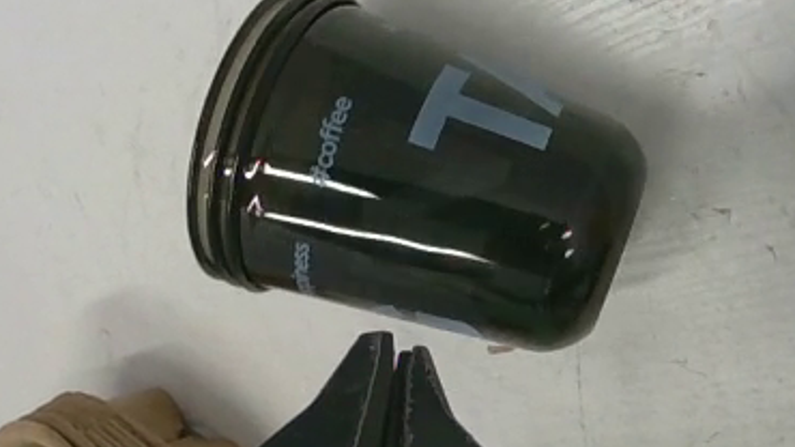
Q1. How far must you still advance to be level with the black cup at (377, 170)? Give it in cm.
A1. Roughly 5.9 cm.

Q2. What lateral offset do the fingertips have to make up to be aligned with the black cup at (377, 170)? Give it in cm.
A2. Left: 0.7 cm.

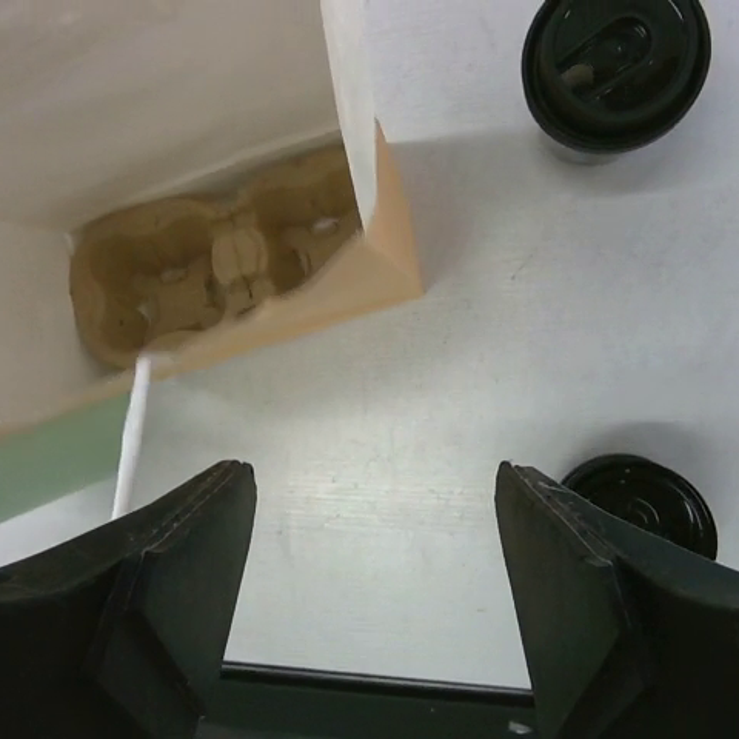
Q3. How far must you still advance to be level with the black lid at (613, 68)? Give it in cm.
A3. Roughly 21.5 cm.

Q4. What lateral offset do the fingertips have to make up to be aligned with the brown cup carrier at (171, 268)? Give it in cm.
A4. Left: 14.1 cm.

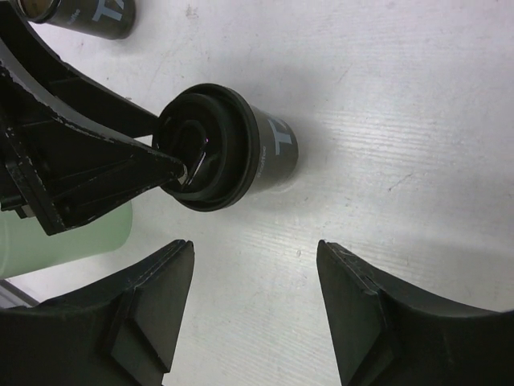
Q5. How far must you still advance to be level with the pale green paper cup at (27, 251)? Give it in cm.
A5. Roughly 7.2 cm.

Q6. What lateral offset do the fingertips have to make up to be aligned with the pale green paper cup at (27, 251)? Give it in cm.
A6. Left: 22.0 cm.

